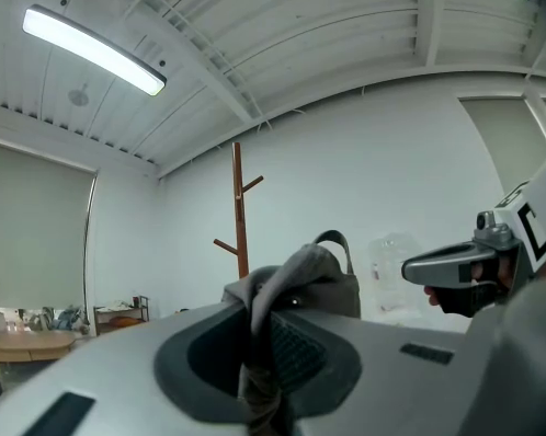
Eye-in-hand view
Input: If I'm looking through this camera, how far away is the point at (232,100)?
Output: 132.9 cm, roughly.
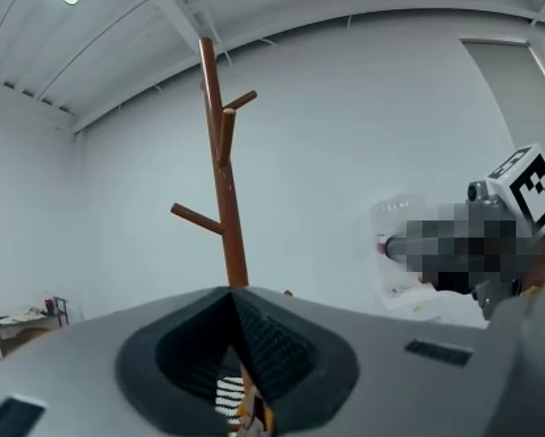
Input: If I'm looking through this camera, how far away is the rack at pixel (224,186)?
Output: 30.9 cm, roughly.
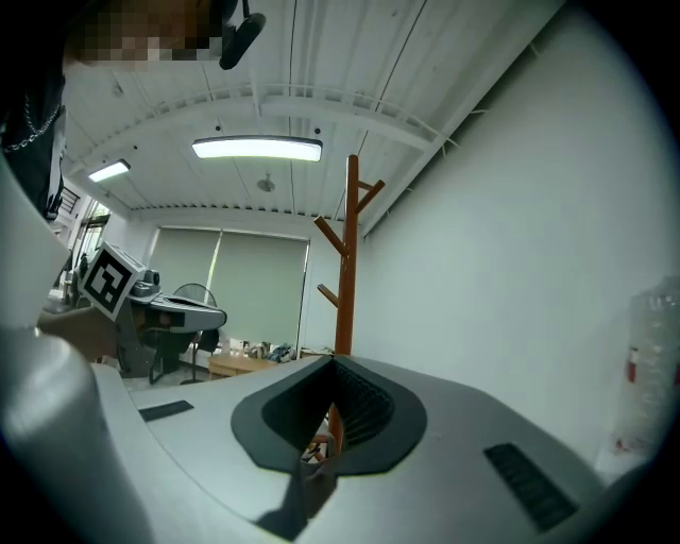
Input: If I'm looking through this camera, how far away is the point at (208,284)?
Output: 229.6 cm, roughly.
